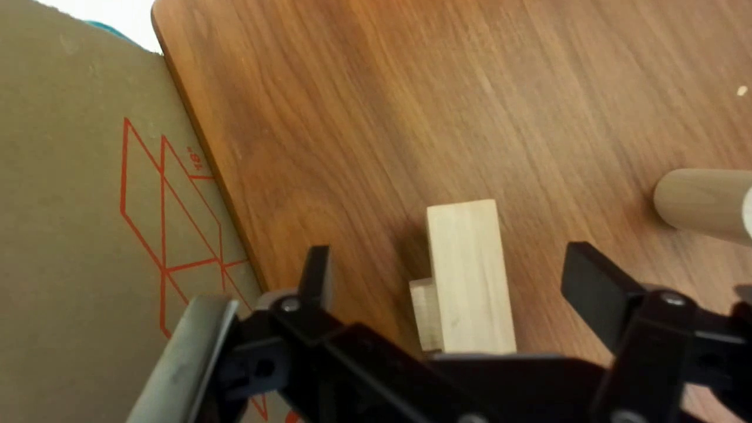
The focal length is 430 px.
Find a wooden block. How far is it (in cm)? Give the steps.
Location: (463, 224)
Edges: (435, 284), (505, 274)
Apparent size = √((505 − 435)² + (284 − 274)²) = 71 px
Real size ≈ 3.0 cm
Depth = focal length × real size / apparent size = 430 × 3.0 / 71 = 18.2 cm
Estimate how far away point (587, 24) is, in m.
0.230
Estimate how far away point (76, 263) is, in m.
0.144
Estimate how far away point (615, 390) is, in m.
0.076
